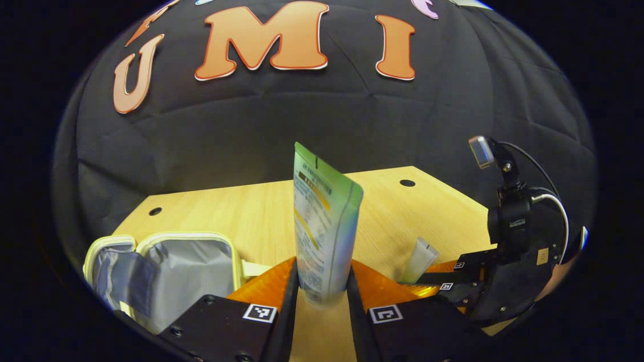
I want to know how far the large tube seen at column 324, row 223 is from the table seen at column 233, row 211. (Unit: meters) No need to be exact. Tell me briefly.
0.45 m or so.
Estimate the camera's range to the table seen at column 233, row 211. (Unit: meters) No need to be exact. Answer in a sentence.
I'd say 0.46 m.
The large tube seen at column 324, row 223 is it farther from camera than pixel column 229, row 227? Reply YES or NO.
NO
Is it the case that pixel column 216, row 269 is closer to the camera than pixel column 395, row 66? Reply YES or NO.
YES
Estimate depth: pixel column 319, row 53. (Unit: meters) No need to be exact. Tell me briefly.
Depth: 0.39 m.
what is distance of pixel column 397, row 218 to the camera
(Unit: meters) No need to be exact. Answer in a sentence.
I'd estimate 0.40 m.
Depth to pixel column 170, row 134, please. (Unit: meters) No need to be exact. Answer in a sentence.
That's 0.41 m.
